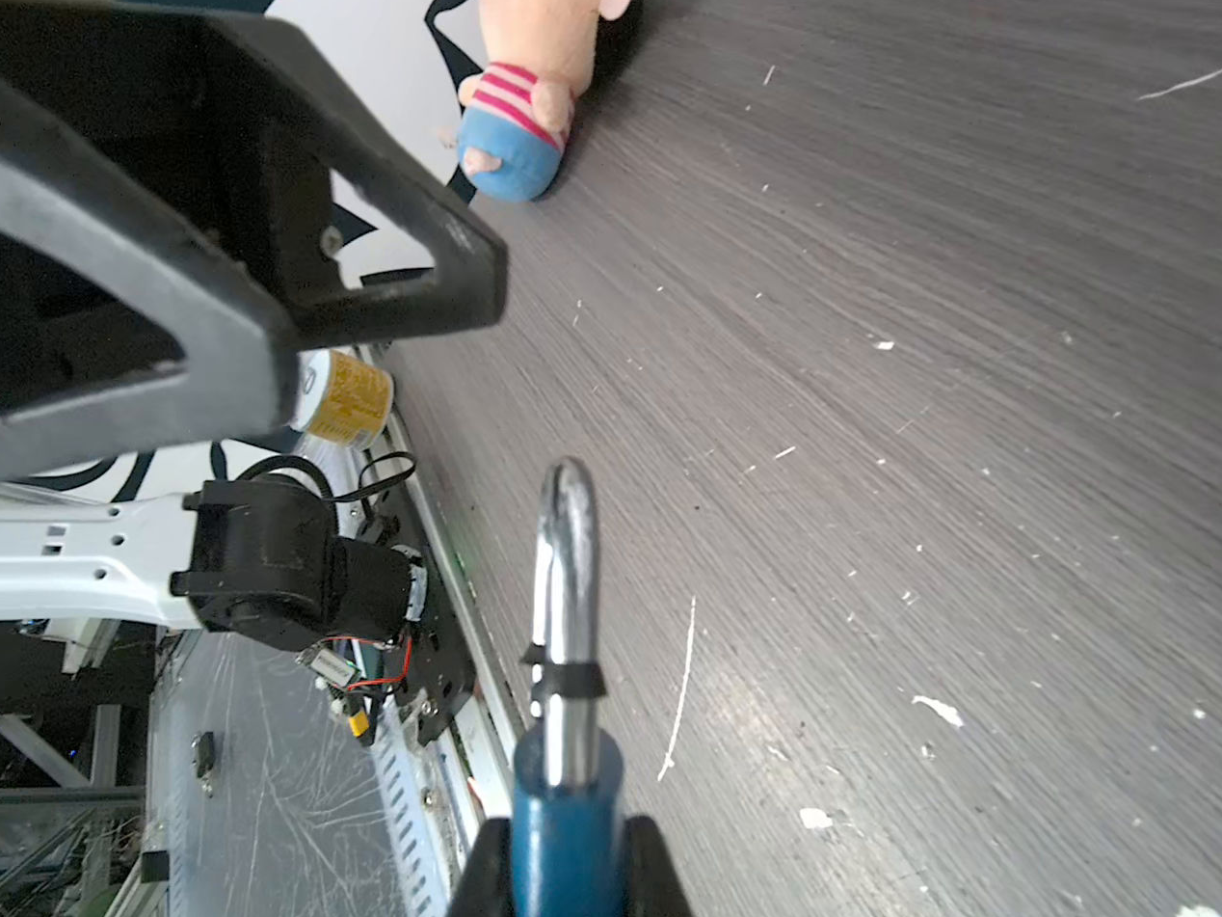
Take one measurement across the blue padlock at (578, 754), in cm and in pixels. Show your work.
Real size: about 1.2 cm
Endpoints: (514, 753), (621, 756)
Size in pixels = sqrt((621 - 514)^2 + (756 - 753)^2) = 107 px
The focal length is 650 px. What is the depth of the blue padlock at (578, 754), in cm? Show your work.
Depth = focal length * real size / size in pixels = 650 * 1.2 / 107 = 7.3 cm
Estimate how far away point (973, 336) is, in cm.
24.5
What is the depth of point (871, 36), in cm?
31.3
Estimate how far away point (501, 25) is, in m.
0.43
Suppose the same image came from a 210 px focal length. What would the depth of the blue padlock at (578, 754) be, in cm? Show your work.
Depth = focal length * real size / size in pixels = 210 * 1.2 / 107 = 2.4 cm
